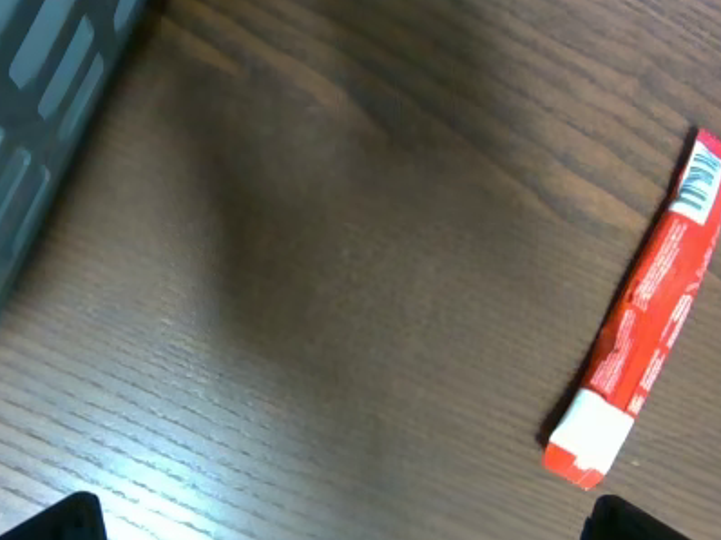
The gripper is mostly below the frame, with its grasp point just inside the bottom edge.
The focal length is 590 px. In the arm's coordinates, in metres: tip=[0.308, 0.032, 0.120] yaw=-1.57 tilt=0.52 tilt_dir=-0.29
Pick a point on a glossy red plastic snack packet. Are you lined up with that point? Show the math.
Glossy red plastic snack packet: at (647, 318)
Spot straight below the gripper: (279, 420)
Offset right in the picture ≈ 0.146 m
Offset up in the picture ≈ 0.041 m
Picture right, in the arm's axes = (cos(yaw), sin(yaw)) = (cos(-1.57), sin(-1.57)) = (0.001, -1.000)
Picture up, in the arm's axes = (-sin(yaw), cos(yaw)) = (1.000, 0.001)
Move = offset right · picture right + offset up · picture up = 0.146 · (0.001, -1.000) + 0.041 · (1.000, 0.001) = (0.041, -0.146) m
Target = tip + move = (0.308, 0.032) + (0.041, -0.146) = (0.349, -0.114) m
Length of the move = √(0.041² + (-0.146)²) = 0.152 m
Lined up (within 0.02 m)? 0.152 ≥ 0.02, so no
